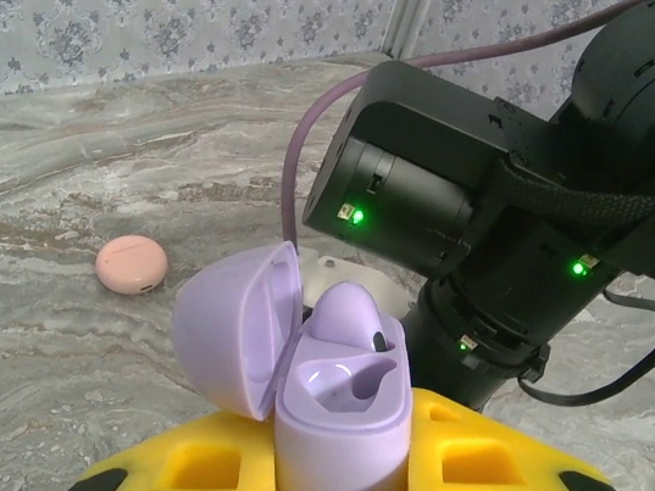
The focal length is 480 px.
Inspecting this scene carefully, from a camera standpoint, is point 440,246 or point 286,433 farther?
point 440,246

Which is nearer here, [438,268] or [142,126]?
[438,268]

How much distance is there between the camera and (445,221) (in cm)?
16.6

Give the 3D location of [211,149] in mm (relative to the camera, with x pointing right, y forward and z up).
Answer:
(-120, 496, 100)

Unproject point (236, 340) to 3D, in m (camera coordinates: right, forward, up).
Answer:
(-0.012, 0.061, -0.012)

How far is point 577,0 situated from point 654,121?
64.1 cm

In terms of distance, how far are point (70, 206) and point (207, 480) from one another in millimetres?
387

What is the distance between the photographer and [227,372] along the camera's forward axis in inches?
2.47

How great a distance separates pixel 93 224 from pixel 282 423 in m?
0.377

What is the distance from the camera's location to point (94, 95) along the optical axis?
510 mm

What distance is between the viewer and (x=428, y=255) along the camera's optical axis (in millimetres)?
175

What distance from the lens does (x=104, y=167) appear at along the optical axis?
438 mm

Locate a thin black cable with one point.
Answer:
(642, 364)

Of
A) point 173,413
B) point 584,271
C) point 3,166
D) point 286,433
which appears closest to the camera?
point 286,433

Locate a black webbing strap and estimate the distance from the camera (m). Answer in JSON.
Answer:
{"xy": [560, 193], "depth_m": 0.144}

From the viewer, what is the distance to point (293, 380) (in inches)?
2.62

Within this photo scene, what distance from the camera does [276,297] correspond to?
0.251 ft

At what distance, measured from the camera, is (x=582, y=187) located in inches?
5.95

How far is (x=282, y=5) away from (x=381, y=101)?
59.3 cm
